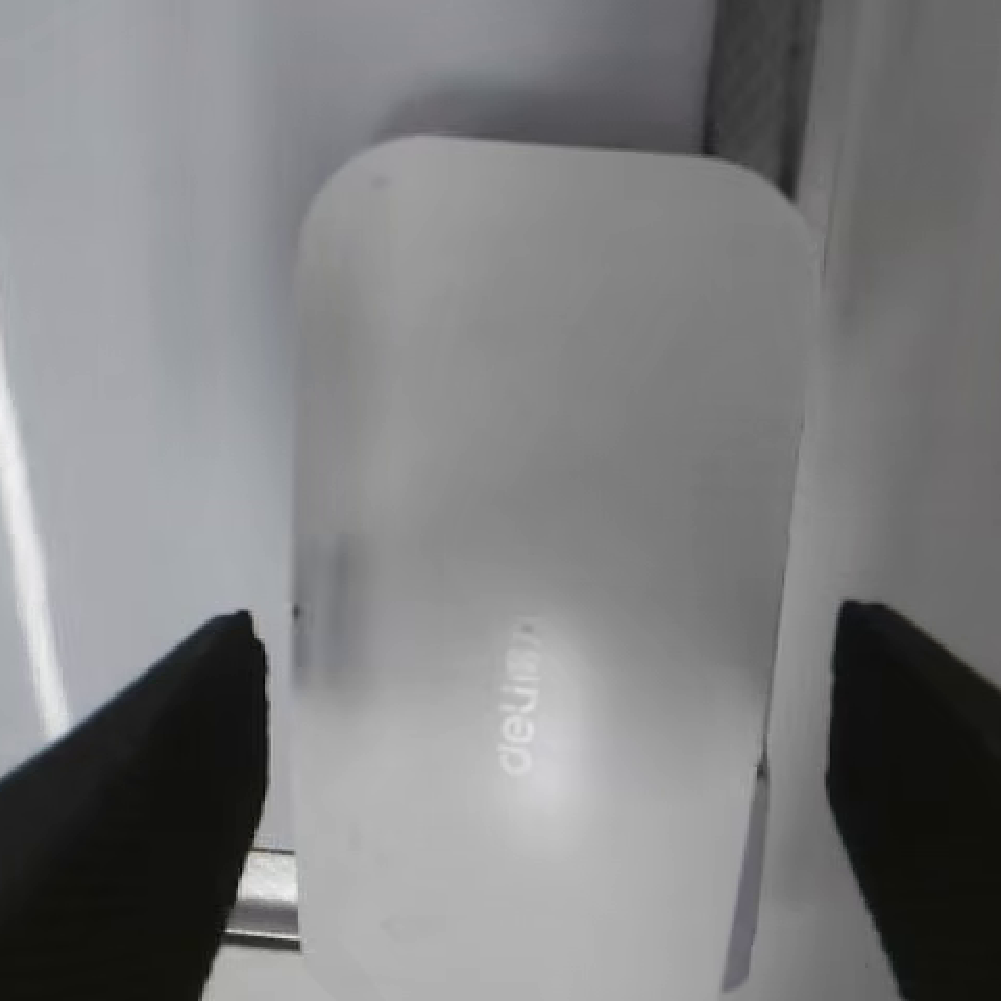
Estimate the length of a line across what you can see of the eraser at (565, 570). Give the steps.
True size ≈ 6.6 cm
Opposite edges: (295, 567), (783, 573)
Apparent size = √((783 - 295)² + (573 - 567)²) = 488 px
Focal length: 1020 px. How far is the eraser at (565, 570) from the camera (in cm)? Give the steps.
Distance = focal length · true size / apparent size = 1020 · 6.6 / 488 = 13.8 cm
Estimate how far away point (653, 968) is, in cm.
15.6
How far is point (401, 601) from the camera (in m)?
0.138
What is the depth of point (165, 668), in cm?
10.2
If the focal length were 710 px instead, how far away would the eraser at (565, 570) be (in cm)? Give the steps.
Distance = focal length · true size / apparent size = 710 · 6.6 / 488 = 9.6 cm
